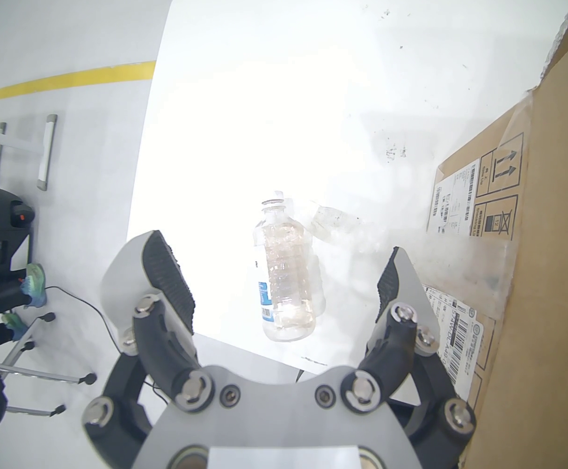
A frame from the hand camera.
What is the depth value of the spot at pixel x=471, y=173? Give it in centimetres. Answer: Approximately 17.9 centimetres.
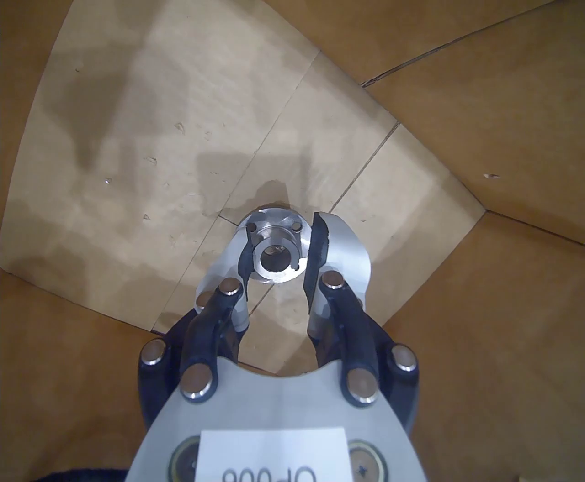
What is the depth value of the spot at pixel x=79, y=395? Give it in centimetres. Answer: Approximately 11.4 centimetres.
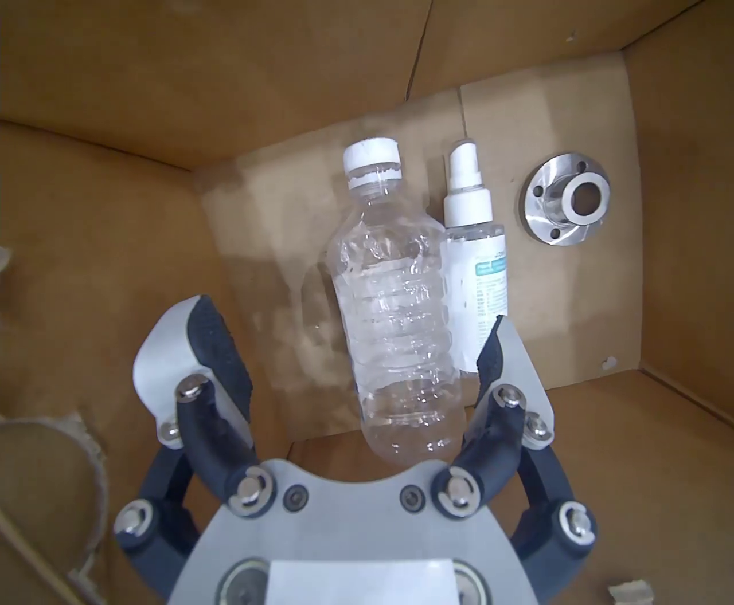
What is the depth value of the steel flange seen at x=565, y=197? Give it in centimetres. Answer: Approximately 15.8 centimetres.
